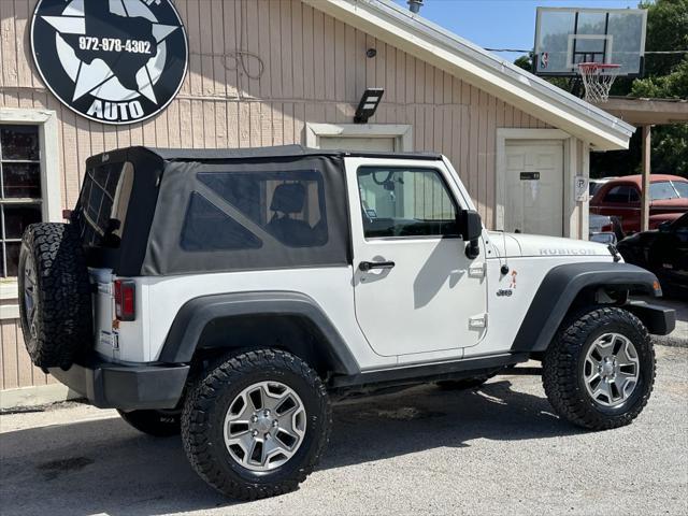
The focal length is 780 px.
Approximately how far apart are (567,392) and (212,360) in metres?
2.48

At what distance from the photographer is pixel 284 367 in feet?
14.5

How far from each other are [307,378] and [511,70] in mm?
5233

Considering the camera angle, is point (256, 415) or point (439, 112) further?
point (439, 112)

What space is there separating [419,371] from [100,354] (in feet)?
6.41

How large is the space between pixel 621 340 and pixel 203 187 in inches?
126

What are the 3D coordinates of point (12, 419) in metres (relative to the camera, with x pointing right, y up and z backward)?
(-2.80, -1.37, -6.58)

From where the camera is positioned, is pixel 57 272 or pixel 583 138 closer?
pixel 57 272

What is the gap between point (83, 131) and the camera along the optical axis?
22.9 feet

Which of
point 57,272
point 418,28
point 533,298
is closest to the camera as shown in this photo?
point 57,272

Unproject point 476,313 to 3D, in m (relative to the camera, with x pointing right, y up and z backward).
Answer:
(0.88, -0.37, -5.16)

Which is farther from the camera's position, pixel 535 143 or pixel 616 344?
pixel 535 143

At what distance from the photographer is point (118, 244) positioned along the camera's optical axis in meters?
4.38

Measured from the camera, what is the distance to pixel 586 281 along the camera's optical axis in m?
5.36

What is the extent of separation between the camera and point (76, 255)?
14.5ft

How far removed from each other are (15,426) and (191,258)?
3.15 m

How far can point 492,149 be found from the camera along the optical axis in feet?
29.2

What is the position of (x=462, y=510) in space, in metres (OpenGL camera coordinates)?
(0.65, -1.38, -4.25)

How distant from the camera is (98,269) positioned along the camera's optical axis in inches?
176

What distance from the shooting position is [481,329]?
204 inches

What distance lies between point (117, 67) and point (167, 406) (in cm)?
400

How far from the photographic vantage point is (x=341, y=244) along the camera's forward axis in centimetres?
470

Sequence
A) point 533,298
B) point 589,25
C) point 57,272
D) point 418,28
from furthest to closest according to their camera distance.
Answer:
1. point 589,25
2. point 418,28
3. point 533,298
4. point 57,272
